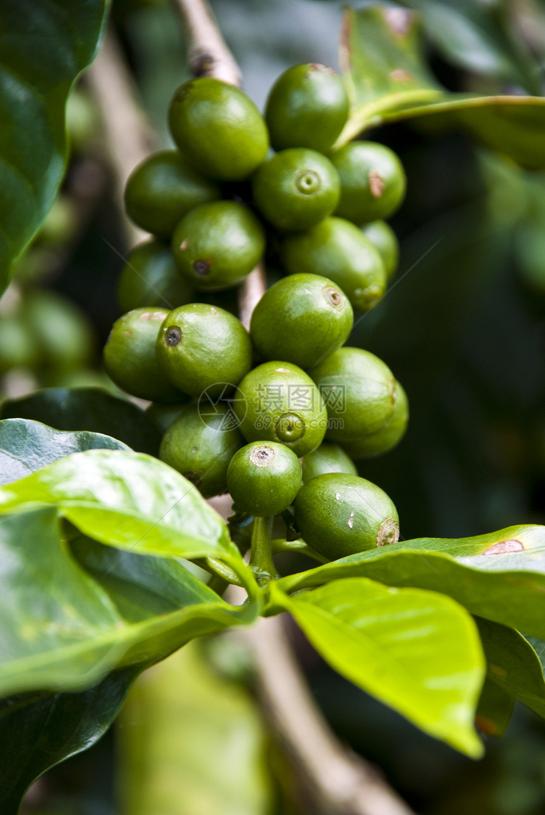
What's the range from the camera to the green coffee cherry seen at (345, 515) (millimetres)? 132 mm
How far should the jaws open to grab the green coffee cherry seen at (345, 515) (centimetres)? 1.3 cm
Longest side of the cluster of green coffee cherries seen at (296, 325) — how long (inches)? 3.0 in
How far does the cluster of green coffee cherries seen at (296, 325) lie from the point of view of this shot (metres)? 0.140 m
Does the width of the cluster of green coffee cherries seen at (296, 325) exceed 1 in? yes
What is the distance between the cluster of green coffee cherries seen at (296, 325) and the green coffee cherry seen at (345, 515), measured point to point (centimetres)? 3.0 cm
